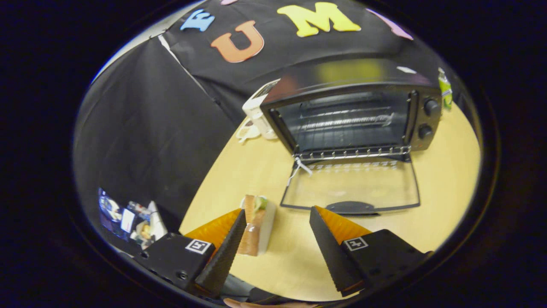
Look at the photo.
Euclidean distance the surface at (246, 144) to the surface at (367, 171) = 433 millimeters
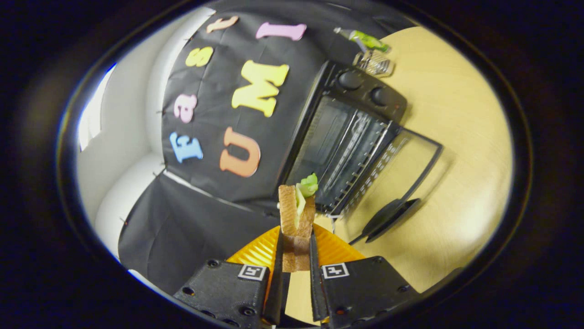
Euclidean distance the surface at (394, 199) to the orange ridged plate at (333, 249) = 192 millimeters
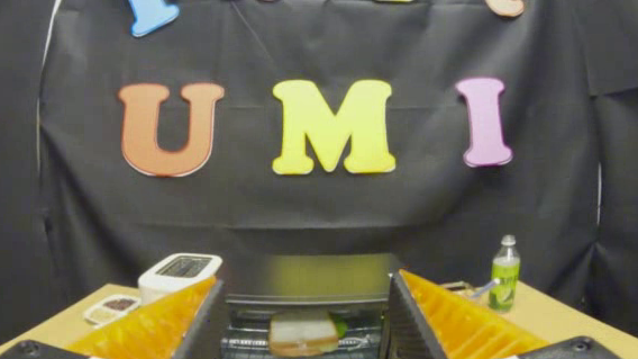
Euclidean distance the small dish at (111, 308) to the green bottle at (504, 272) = 811 millimeters
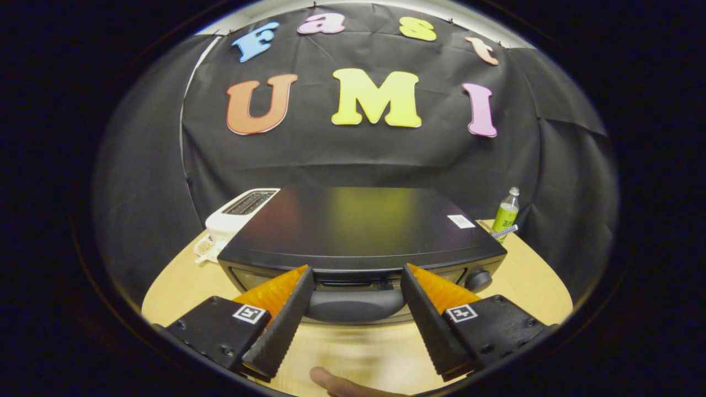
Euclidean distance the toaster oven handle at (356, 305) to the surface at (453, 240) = 128 millimeters
